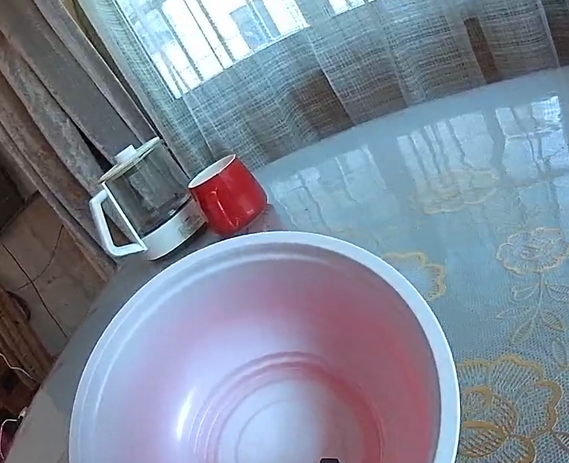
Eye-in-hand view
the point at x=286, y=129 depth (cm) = 108
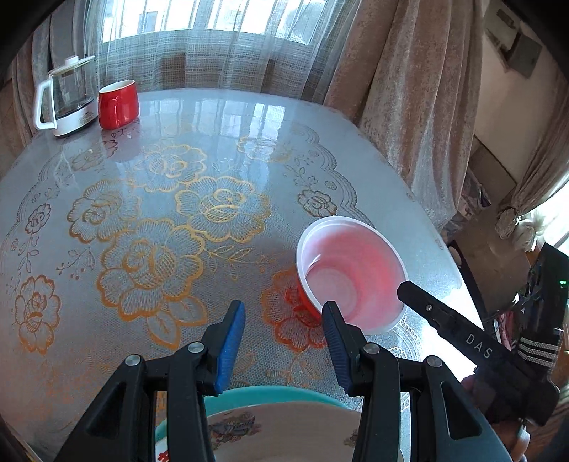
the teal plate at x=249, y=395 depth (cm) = 14
